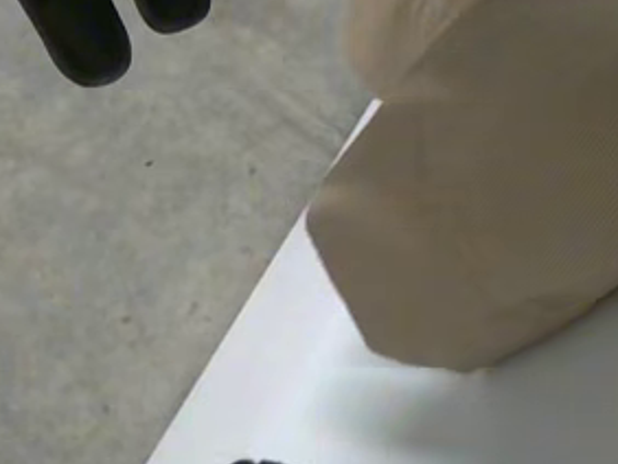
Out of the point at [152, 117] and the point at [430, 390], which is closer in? The point at [430, 390].
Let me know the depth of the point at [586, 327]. 16.0 cm.
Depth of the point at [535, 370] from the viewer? 16.7 cm.
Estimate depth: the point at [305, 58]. 52.6 cm.
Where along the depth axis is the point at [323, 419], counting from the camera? 25.6 cm.
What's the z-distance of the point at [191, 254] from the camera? 48.7 cm.
